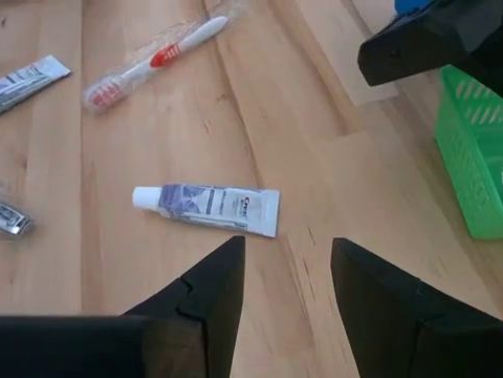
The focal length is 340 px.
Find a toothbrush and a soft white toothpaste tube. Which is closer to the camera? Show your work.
Toothbrush: pixel (109, 90), depth: about 30.2 cm
Soft white toothpaste tube: pixel (239, 209), depth: about 23.5 cm
Depths: 23.5 < 30.2
Answer: soft white toothpaste tube
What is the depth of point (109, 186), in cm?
26.5
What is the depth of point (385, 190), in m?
0.245
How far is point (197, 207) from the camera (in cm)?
23.3
